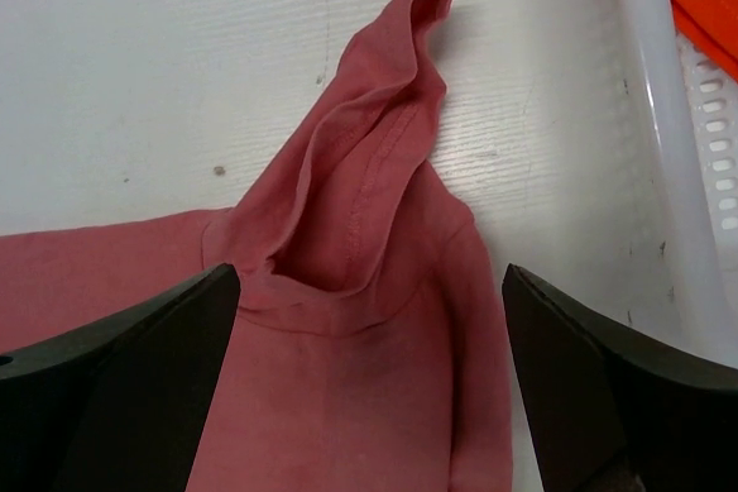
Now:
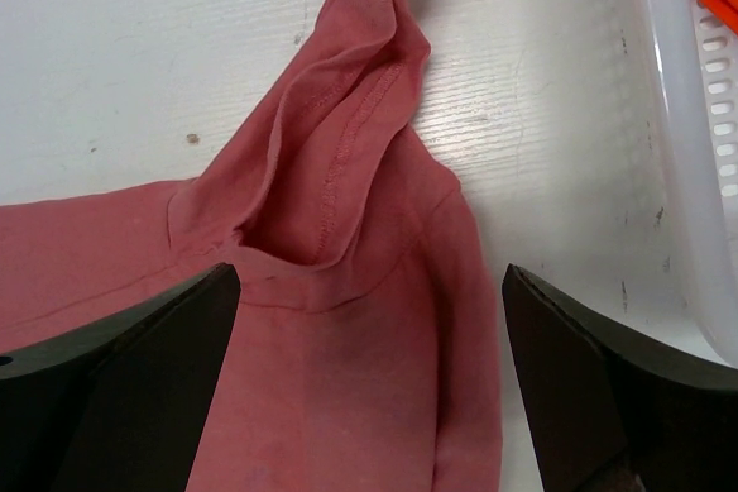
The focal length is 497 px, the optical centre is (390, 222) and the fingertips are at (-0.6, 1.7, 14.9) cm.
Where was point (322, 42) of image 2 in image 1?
[347, 83]
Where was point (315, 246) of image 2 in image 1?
[341, 273]
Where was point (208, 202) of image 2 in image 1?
[241, 232]
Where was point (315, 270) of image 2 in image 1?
[340, 296]
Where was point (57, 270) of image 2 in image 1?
[95, 292]
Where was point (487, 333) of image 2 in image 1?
[498, 358]
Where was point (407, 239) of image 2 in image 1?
[424, 268]
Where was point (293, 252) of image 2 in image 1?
[321, 279]
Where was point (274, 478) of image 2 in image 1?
out of view
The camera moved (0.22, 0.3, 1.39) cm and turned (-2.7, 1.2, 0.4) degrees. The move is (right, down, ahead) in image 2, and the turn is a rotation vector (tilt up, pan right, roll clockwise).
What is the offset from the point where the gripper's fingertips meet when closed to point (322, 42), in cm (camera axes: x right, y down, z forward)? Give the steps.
In image 1: (347, 83)
Lens distortion: small, but the point shifts too little to triangulate reliably
Depth by eye ≈ 21.6 cm
Right of the camera = (x - centre x) * depth / focal length = (322 - 390) * 21.6 / 497 = -3.0 cm
Down from the camera = (y - centre y) * depth / focal length = (42 - 222) * 21.6 / 497 = -7.8 cm
From the fingertips = (right, down, depth) - fingertips = (-3.0, -7.8, 21.6) - (-0.6, 1.7, 14.9) = (-2.4, -9.5, 6.7) cm
Would closing now pinch that exact spot? no
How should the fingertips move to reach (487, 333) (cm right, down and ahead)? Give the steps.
In image 1: (498, 358)
Lens distortion: small
Corrected for the turn = (498, 358) rotated by (2.7, -1.2, -0.4) degrees = (487, 332)
Disparity in y = 332 - 333 = -1 px, too small to triangulate
Depth by eye ≈ 22.3 cm
Right of the camera = (x - centre x) * depth / focal length = (487 - 390) * 22.3 / 497 = 4.4 cm
Down from the camera = (y - centre y) * depth / focal length = (333 - 222) * 22.3 / 497 = 5.0 cm
From the fingertips = (right, down, depth) - fingertips = (4.4, 5.0, 22.3) - (-0.6, 1.7, 14.9) = (5.0, 3.3, 7.4) cm
Would closing now pinch that exact spot? no
